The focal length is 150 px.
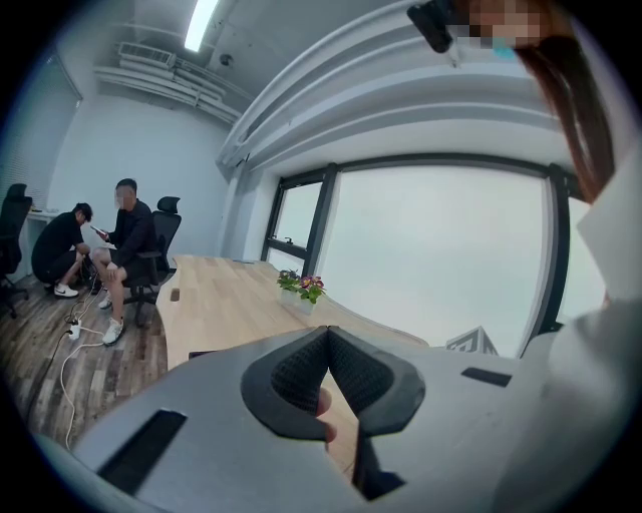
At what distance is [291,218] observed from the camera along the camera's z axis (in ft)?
5.660

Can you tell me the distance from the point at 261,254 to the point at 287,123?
1.514m

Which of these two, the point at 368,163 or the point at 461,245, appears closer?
the point at 461,245

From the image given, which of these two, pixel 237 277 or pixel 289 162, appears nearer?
pixel 237 277

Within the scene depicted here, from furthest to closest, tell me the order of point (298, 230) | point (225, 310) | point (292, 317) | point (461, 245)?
point (298, 230) → point (461, 245) → point (292, 317) → point (225, 310)

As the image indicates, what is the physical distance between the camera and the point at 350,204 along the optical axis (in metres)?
1.229

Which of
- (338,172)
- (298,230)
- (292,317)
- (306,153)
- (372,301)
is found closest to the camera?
(292,317)

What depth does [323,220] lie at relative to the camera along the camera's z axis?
52.09 inches

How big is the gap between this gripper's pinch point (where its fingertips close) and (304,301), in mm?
471

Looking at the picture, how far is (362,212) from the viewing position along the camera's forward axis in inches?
45.31

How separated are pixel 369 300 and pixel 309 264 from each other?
0.588 metres

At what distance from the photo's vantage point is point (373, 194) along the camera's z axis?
109.9 centimetres

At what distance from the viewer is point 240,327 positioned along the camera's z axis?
1.264 ft

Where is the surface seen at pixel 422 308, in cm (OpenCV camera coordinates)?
(60.6, 32.7, 81.0)

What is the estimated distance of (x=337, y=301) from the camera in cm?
122.2

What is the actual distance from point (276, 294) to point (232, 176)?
2.533 metres

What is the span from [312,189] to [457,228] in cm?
132.4

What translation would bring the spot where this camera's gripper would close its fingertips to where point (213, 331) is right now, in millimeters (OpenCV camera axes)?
(-305, 150, 217)

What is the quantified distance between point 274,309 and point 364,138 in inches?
44.29

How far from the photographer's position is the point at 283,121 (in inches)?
39.50

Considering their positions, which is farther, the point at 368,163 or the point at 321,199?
the point at 321,199

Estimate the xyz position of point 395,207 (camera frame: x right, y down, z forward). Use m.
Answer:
(0.501, -0.333, 0.982)

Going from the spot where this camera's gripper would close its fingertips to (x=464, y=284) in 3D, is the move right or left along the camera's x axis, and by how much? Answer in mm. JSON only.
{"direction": "right", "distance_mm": 790}

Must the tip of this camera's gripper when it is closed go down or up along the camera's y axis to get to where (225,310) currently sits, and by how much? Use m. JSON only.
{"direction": "down", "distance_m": 0.133}

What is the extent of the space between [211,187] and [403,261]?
281.6cm

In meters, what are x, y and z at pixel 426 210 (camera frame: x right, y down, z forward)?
(0.656, -0.284, 0.844)

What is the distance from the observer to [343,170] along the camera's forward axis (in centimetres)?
127.2
